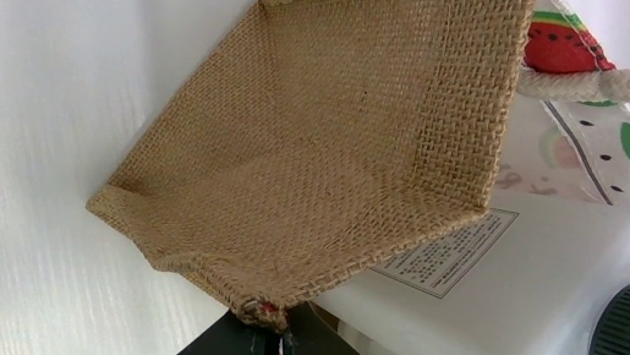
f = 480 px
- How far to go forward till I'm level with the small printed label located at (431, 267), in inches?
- 0.8 inches ahead.
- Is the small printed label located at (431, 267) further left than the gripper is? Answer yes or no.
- No.
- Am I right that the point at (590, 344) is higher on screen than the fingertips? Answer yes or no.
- No.
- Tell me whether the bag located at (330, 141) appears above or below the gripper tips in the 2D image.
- The bag located at (330, 141) appears above the gripper tips in the 2D image.
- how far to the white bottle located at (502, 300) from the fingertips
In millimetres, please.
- The fingertips are 73 millimetres from the white bottle located at (502, 300).
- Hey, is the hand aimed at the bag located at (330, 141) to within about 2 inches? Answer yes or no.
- Yes.
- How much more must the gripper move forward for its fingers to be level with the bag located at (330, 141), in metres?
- Still 0.047 metres.
